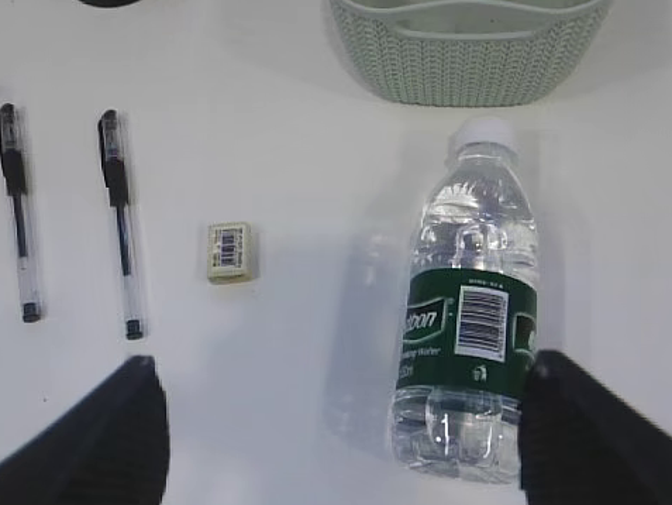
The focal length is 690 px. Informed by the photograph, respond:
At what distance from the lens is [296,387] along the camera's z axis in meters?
0.352

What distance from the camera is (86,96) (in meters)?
0.447

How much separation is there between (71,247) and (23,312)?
0.044 meters

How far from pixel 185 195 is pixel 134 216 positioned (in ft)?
0.103

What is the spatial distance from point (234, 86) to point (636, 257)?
257 mm

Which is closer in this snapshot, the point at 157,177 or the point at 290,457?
the point at 290,457

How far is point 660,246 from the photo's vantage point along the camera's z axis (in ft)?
1.184

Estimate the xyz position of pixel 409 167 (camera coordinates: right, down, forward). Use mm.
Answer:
(42, -49, 398)

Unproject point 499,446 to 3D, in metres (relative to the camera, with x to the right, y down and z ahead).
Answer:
(0.066, 0.078, 0.284)

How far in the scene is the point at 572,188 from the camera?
14.99 inches

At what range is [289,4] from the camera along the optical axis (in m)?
0.460

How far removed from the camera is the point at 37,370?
1.222 feet

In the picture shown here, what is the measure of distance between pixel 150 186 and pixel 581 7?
10.02 inches

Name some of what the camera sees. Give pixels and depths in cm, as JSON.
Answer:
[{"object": "eraser", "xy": [228, 253], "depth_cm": 37.5}, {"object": "basket", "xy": [469, 57], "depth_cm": 35.1}, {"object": "bottle", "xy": [472, 298], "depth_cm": 30.0}]

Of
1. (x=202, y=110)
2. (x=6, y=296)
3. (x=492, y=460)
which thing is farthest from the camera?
(x=202, y=110)

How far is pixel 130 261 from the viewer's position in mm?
392

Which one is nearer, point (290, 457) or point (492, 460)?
point (492, 460)

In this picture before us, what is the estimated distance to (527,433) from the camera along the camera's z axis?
0.377 feet
